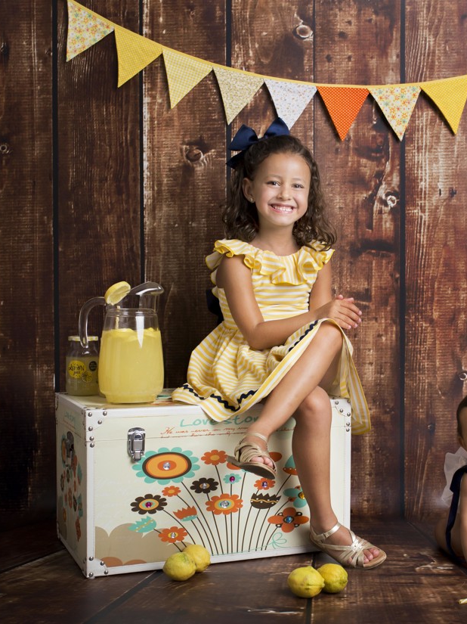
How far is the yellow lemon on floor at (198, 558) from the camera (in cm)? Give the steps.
Opposite edges: (187, 544), (205, 570)
True size ≈ 6.3 cm
Size in the image = sqrt((205 - 187)^2 + (570 - 544)^2) = 32 px
Focal length ≈ 720 px
Distance = focal length * true size / size in the image = 720 * 6.3 / 32 = 141.8 cm
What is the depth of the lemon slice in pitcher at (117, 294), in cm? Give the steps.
Opposite edges: (105, 303), (128, 282)
True size ≈ 6.8 cm
Size in the image = sqrt((128 - 105)^2 + (303 - 282)^2) = 31 px
Distance = focal length * true size / size in the image = 720 * 6.8 / 31 = 157.9 cm
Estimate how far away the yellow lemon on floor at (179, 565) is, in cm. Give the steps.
Opposite edges: (162, 568), (196, 568)
True size ≈ 6.8 cm
Size in the image = 196 - 162 = 34 px
Distance = focal length * true size / size in the image = 720 * 6.8 / 34 = 144.0 cm
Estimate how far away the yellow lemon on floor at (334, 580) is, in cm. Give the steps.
Opposite edges: (331, 563), (331, 594)
True size ≈ 5.8 cm
Size in the image = 594 - 563 = 31 px
Distance = focal length * true size / size in the image = 720 * 5.8 / 31 = 134.7 cm
